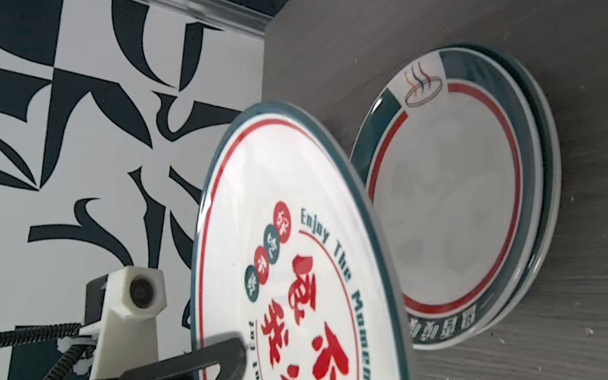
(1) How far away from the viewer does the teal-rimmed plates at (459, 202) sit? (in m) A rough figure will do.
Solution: Around 0.33 m
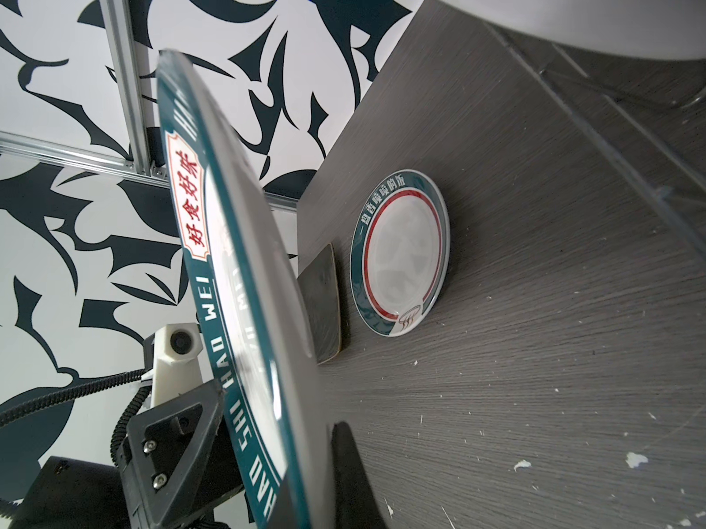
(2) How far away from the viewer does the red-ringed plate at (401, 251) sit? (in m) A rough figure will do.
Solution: Around 0.40 m
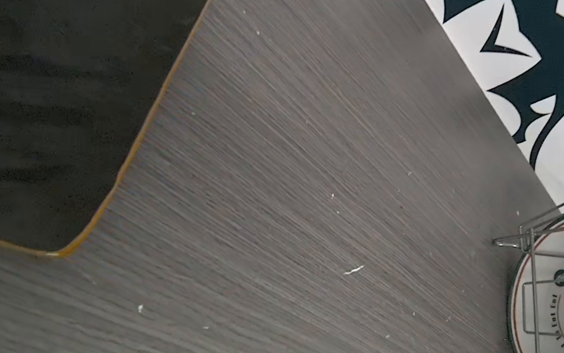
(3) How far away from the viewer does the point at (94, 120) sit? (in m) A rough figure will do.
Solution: Around 0.21 m
